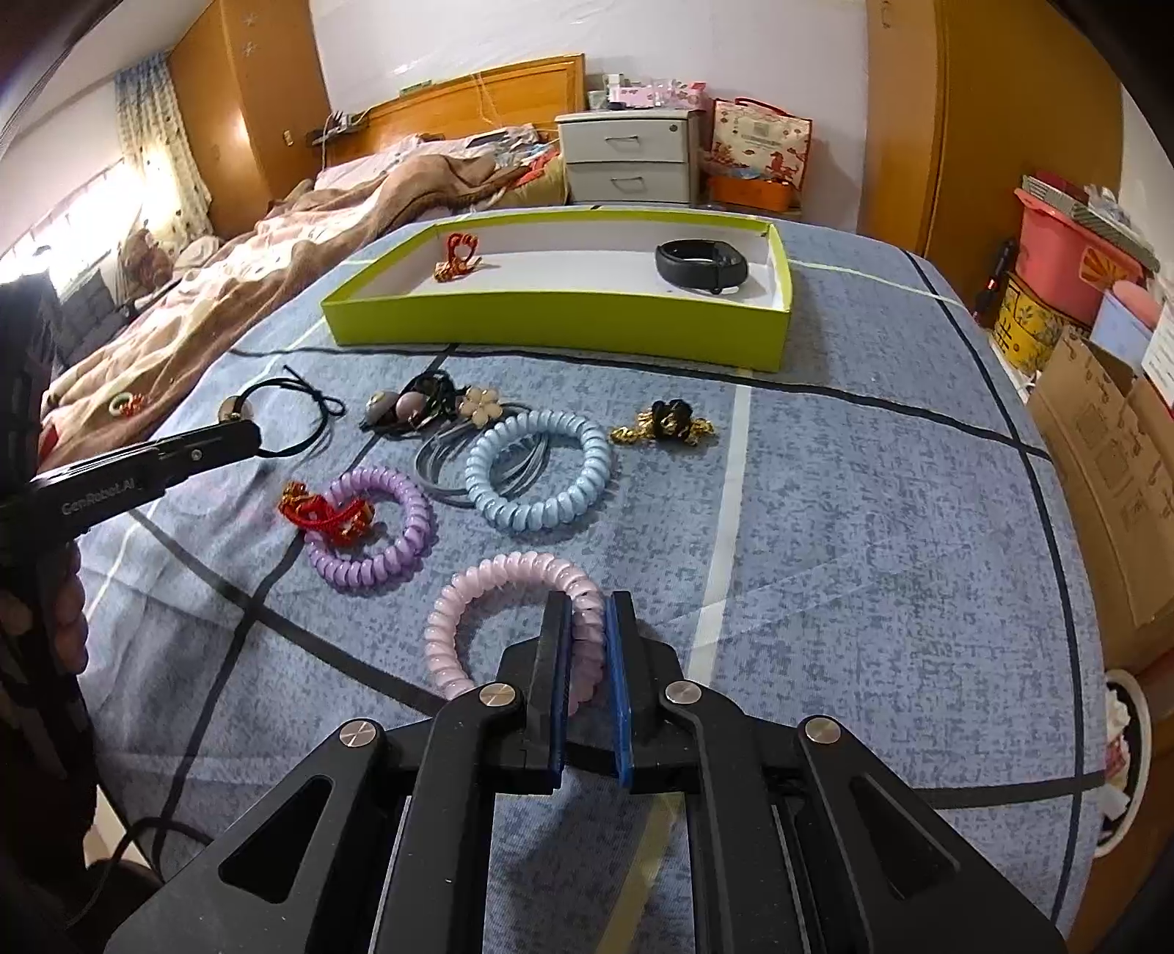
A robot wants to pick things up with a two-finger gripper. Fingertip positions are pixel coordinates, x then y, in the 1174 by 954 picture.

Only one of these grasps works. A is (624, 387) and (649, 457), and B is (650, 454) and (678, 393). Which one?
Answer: B

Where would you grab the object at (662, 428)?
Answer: [[671, 382], [671, 473]]

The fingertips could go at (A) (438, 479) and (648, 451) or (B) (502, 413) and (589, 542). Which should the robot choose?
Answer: A

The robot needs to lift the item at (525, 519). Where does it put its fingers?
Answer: [[440, 494], [638, 443]]

